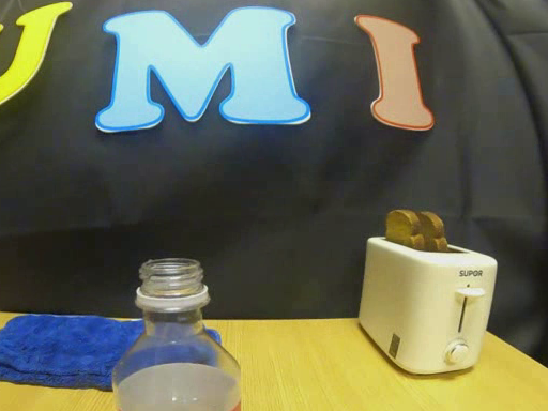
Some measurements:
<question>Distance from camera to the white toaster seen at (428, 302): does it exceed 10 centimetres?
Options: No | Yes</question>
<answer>Yes</answer>
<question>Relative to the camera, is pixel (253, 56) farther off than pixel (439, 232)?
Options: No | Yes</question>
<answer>Yes</answer>
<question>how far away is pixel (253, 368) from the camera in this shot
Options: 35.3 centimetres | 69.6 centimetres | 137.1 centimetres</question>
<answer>35.3 centimetres</answer>
